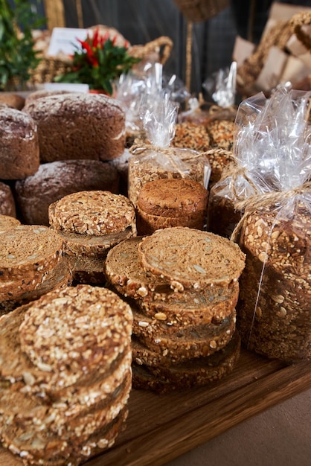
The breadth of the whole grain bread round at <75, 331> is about 3.6 inches.
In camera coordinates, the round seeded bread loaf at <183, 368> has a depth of 19.6 inches.
